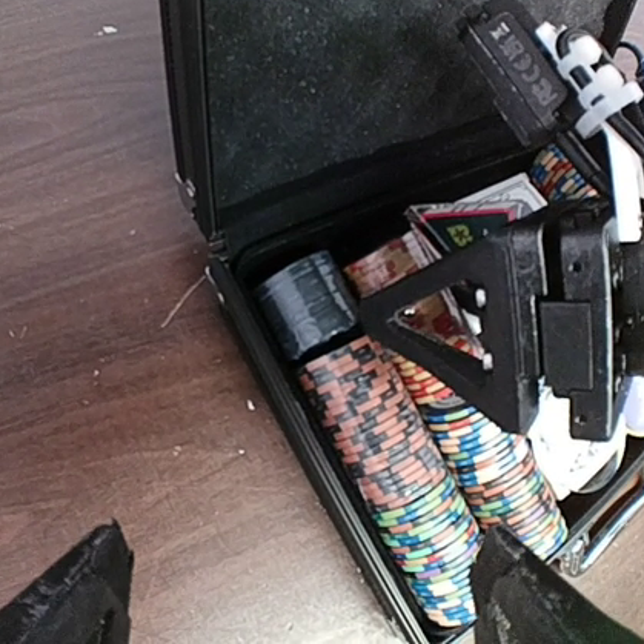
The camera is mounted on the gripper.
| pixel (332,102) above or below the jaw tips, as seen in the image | Above |
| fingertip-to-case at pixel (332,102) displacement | Right 0 in, then up 3 in, then forward 6 in |
